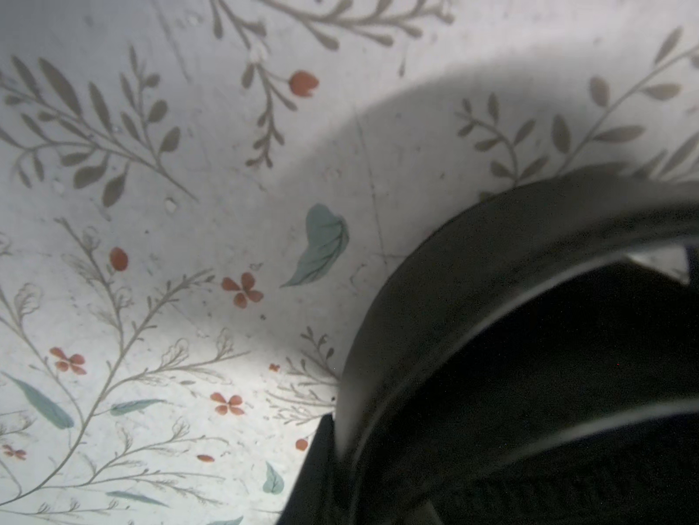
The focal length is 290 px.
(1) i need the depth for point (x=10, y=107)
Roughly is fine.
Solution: The estimated depth of point (x=10, y=107) from the camera is 73mm.
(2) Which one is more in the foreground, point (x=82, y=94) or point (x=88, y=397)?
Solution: Of point (x=82, y=94) and point (x=88, y=397), the lower depth value goes to point (x=82, y=94).
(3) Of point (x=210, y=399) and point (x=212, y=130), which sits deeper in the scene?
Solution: Ranking point (x=210, y=399) and point (x=212, y=130) by depth, the farther comes out as point (x=210, y=399).
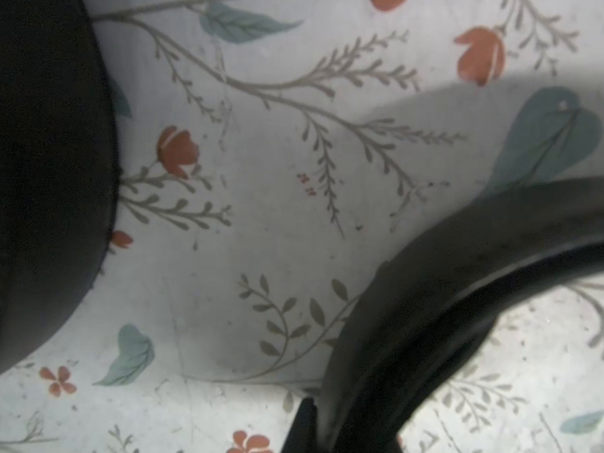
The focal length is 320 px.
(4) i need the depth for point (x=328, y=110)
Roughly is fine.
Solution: The estimated depth of point (x=328, y=110) from the camera is 78mm.
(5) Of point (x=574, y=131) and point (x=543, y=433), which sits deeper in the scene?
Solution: Ranking point (x=574, y=131) and point (x=543, y=433) by depth, the farther comes out as point (x=543, y=433).
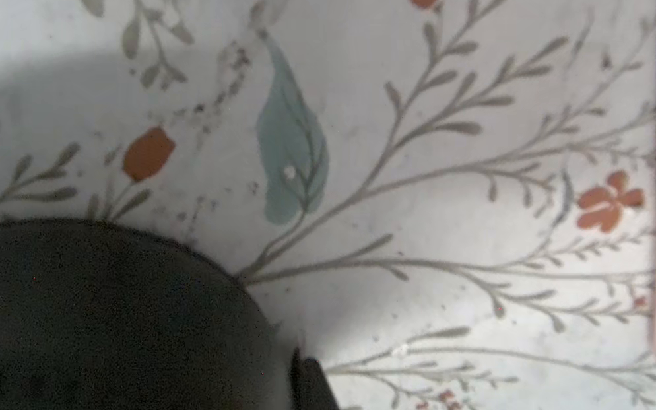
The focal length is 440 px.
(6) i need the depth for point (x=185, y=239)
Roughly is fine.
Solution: The estimated depth of point (x=185, y=239) from the camera is 80mm.
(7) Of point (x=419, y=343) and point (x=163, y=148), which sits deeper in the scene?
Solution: Ranking point (x=419, y=343) and point (x=163, y=148) by depth, the farther comes out as point (x=419, y=343).
